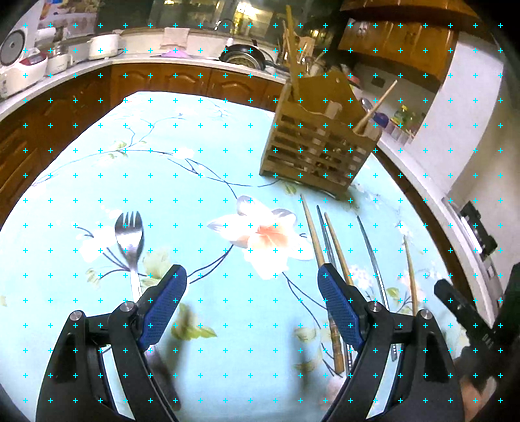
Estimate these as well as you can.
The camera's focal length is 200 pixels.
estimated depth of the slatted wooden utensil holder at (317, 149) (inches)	9.9
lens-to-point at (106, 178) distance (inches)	7.8
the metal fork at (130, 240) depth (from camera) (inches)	6.2
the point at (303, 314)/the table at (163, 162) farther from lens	table at (163, 162)
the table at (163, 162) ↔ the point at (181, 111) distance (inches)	8.3
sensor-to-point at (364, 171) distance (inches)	17.0
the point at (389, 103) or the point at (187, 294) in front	point at (187, 294)
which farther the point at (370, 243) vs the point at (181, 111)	point at (181, 111)
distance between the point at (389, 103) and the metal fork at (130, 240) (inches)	66.4
